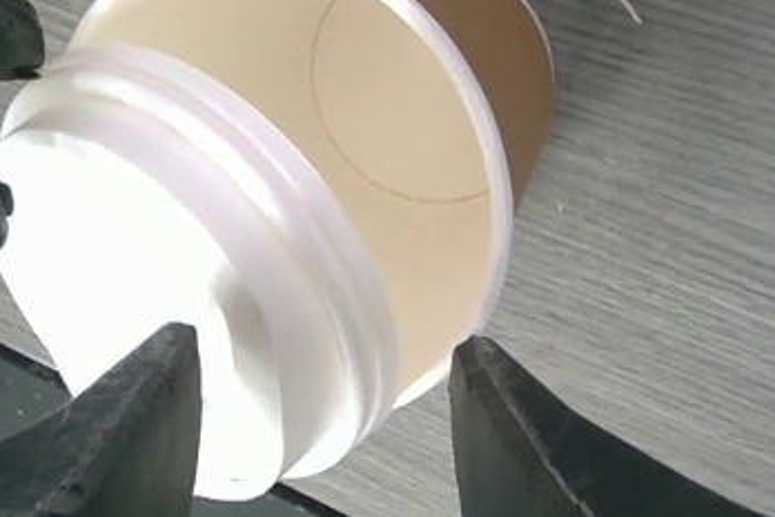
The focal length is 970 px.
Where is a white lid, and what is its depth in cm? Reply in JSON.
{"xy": [174, 226], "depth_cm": 14.6}
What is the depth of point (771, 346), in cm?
23.1
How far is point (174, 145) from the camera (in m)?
0.147
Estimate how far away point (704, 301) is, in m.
0.234
